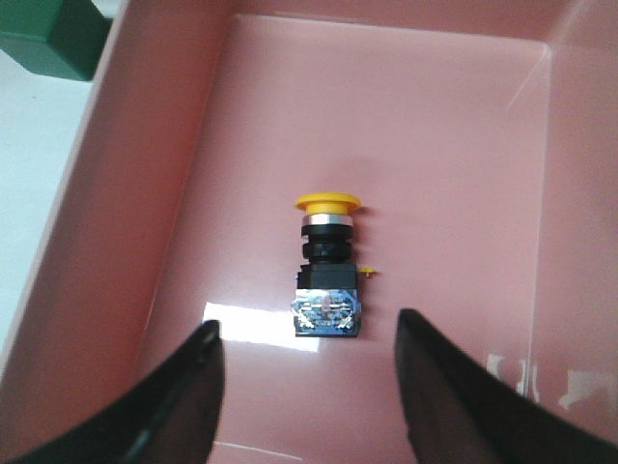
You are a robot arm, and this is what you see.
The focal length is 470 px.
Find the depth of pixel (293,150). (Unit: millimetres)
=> 304 mm.
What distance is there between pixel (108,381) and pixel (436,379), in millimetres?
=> 219 mm.
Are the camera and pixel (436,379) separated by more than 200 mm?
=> No.
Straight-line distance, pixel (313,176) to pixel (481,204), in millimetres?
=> 102 mm.
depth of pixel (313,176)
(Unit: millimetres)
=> 298 mm.
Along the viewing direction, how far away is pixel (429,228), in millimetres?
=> 282 mm.
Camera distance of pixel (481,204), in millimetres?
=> 283 mm.
